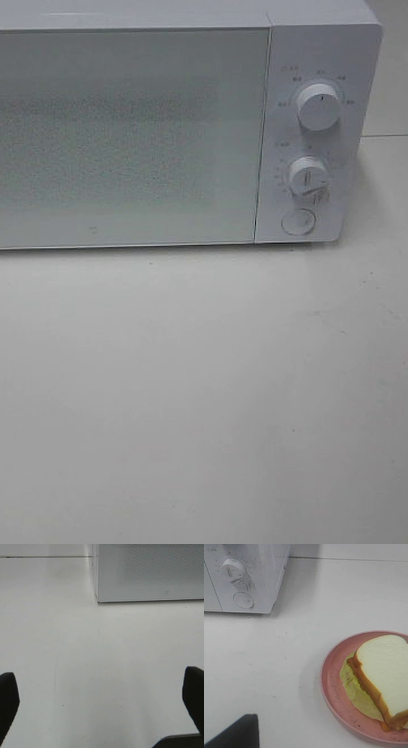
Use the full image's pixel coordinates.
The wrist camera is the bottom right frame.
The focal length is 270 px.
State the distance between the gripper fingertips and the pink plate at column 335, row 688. My estimate: 293 millimeters.
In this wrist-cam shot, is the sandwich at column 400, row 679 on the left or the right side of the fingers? Hmm, right.
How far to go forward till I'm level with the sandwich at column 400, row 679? Something like 241 millimeters.
